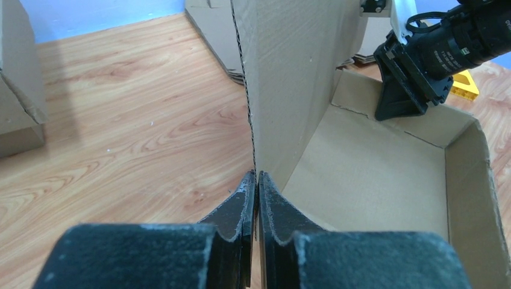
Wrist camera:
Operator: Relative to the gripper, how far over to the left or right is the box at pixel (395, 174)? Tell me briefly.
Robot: 169 millimetres to the right, approximately.
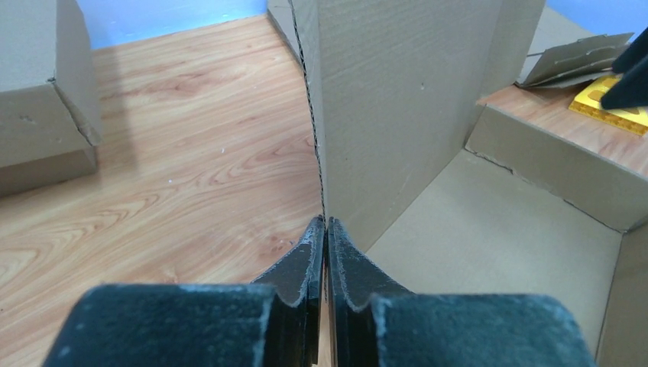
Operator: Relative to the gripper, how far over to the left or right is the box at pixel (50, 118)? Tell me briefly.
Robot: 203 millimetres to the left, approximately.
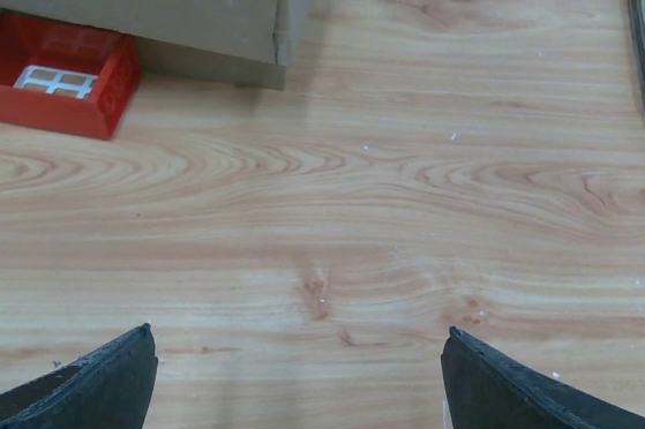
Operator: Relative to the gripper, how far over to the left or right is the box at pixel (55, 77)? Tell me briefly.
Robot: 167 millimetres to the left, approximately.
